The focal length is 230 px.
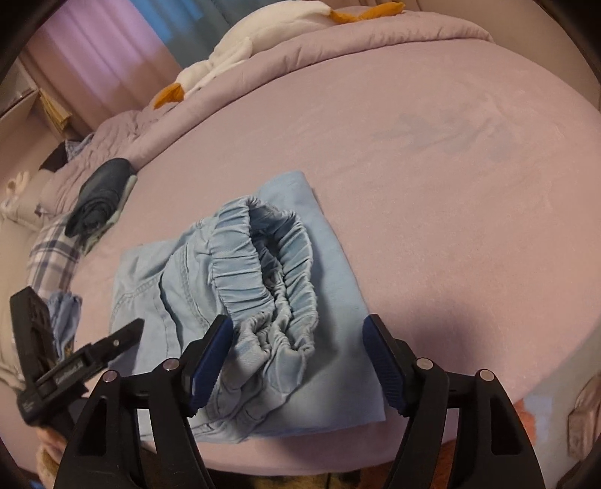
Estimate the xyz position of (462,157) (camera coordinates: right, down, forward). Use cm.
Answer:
(13.9, -8.6, 15.1)

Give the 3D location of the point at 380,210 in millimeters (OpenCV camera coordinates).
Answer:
(58, -34, 159)

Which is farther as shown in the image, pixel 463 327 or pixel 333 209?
pixel 333 209

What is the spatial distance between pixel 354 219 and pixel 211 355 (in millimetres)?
129

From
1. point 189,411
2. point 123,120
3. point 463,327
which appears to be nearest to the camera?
point 189,411

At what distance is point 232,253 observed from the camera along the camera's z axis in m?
0.123

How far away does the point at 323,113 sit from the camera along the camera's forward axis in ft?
0.867

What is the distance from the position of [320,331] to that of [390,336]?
4.9cm

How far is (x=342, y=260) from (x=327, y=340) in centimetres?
5.2

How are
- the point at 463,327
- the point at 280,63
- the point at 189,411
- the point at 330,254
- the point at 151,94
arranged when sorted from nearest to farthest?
the point at 189,411
the point at 463,327
the point at 330,254
the point at 280,63
the point at 151,94

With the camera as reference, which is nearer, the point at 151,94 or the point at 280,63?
the point at 280,63

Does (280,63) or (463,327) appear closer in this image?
(463,327)

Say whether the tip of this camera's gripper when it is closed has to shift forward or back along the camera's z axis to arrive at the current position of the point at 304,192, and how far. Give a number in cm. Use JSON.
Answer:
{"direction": "forward", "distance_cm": 4.1}

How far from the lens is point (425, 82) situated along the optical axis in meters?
0.226

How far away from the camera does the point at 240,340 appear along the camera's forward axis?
107 millimetres

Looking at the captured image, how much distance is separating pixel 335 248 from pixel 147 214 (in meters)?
0.354

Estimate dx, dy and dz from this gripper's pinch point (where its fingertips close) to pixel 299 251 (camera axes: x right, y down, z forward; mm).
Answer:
(-1, -40, 10)

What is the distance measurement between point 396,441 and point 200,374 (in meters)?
0.110

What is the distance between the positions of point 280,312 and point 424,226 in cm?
10.8

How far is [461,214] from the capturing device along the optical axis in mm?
131

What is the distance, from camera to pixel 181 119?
481mm

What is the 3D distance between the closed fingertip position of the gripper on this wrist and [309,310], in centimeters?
1.5

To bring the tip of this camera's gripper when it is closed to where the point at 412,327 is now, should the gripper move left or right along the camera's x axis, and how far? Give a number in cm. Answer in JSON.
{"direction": "right", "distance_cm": 6.1}

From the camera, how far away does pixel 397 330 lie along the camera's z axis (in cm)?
11.7

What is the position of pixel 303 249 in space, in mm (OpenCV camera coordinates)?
(2, -5, 139)

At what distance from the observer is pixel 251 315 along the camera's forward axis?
118 mm

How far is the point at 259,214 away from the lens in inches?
5.31
